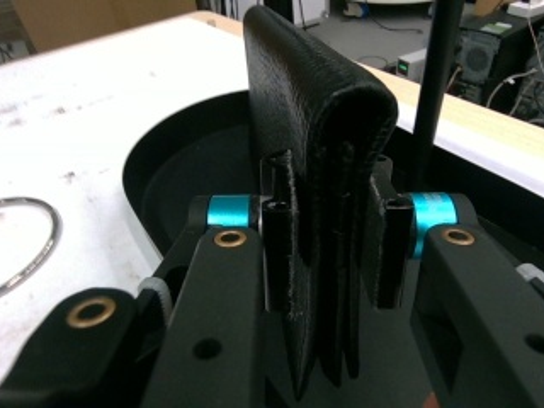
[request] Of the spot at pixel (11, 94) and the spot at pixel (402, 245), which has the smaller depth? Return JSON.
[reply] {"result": "spot at pixel (402, 245)"}
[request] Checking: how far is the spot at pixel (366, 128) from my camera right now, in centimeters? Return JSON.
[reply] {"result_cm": 8.3}
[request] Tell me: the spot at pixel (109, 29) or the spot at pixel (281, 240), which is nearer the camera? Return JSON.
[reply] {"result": "spot at pixel (281, 240)"}
